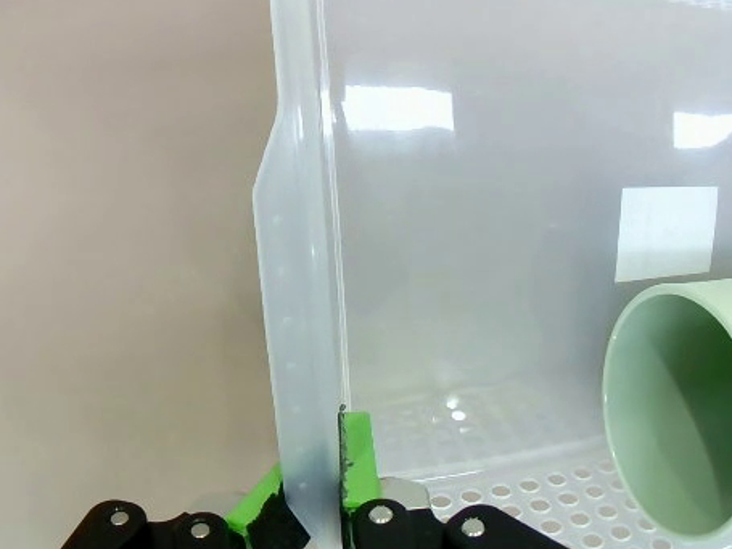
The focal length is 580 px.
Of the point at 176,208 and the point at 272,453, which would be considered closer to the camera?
the point at 176,208

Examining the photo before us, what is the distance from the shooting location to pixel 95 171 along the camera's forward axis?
224mm

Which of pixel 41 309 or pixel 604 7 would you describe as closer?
pixel 604 7

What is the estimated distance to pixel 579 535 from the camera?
19.6 centimetres

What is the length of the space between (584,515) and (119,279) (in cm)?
21.7

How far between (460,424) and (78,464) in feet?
0.65

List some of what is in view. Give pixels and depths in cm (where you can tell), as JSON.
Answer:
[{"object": "white lattice basket", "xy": [301, 284], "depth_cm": 11.3}, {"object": "mint-green cup", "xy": [711, 412]}]

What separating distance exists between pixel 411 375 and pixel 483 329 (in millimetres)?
36

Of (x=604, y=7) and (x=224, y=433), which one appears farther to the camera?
(x=224, y=433)

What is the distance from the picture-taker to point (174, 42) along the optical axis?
208 millimetres

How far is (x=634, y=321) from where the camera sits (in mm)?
215

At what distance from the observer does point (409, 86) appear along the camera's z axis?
206 millimetres

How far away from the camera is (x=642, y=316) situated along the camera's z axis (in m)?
0.21

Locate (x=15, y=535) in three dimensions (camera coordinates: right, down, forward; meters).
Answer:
(-0.215, 0.165, 0.291)

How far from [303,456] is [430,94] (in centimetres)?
14.1

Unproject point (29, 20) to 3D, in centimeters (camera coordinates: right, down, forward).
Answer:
(-14.1, -11.0, 20.2)

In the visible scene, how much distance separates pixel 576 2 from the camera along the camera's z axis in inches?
7.70

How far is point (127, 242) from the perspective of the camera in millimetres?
233
